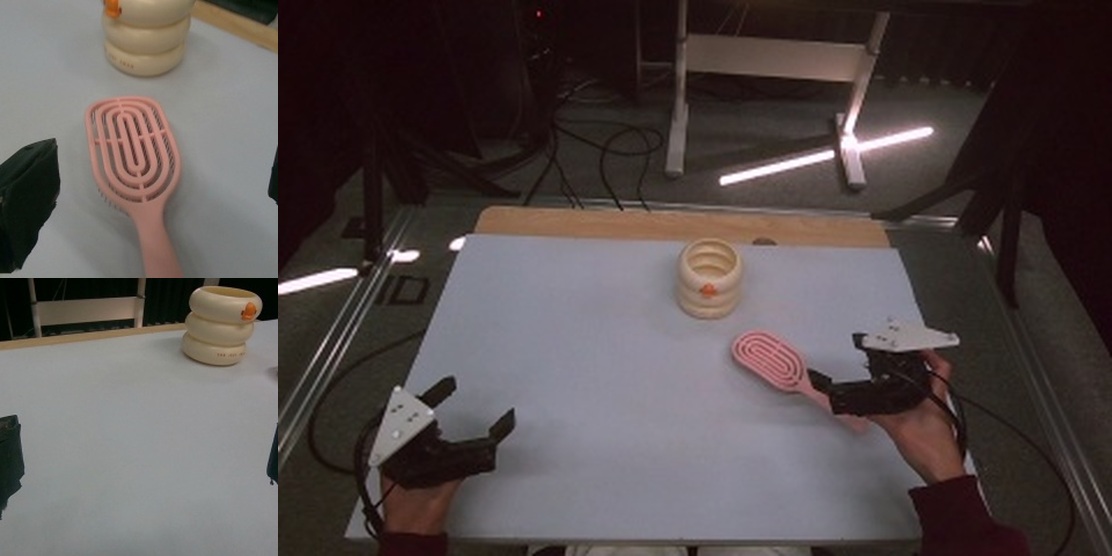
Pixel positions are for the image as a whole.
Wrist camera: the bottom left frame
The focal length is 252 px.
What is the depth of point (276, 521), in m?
0.182
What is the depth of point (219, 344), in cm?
36.9
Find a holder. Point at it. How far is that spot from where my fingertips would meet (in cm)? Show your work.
Where the fingertips would meet: pixel (143, 433), depth ≈ 11.4 cm
Holder: pixel (222, 324), depth ≈ 35.3 cm
Ahead = object depth - fingertip depth = 35.3 - 11.4 = 23.9 cm
Right of the fingertips ≈ 13.3 cm
Down from the fingertips ≈ -13.8 cm
Total distance = √(ahead² + right² + down²) = √(23.9² + 13.3² + (-13.8)²) = 30.6 cm
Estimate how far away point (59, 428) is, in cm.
25.4
